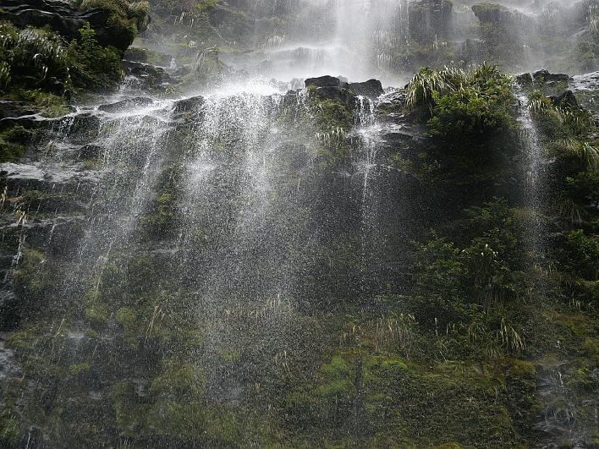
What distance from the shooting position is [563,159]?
10271 millimetres

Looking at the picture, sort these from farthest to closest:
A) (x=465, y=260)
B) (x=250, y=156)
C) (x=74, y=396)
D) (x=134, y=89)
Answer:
(x=134, y=89), (x=250, y=156), (x=465, y=260), (x=74, y=396)

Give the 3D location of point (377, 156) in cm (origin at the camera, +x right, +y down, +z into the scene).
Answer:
(196, -172, 1095)

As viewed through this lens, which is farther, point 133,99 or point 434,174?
point 133,99

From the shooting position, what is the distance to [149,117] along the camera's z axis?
11.6 m

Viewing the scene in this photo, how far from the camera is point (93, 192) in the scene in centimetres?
988

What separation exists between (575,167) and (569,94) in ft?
9.31

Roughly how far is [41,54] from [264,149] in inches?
270

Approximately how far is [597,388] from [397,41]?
69.4ft

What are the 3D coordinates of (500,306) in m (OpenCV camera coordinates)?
(4.05, 1.66, 8.79)

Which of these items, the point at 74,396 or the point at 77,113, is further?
the point at 77,113

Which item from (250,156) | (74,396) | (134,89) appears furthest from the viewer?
(134,89)

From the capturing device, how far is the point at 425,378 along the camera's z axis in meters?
7.87

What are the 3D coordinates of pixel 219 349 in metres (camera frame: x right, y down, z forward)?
(-1.53, 2.40, 8.40)

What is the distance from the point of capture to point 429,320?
28.9ft

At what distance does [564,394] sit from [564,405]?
21cm

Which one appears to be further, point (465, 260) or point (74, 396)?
point (465, 260)

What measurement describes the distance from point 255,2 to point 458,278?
24.3 m

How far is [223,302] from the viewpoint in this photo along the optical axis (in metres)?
9.07

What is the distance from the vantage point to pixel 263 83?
58.0ft

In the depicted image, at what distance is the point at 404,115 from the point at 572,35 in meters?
16.4

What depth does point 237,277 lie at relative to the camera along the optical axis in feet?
30.8

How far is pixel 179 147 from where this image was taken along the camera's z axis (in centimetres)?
1113
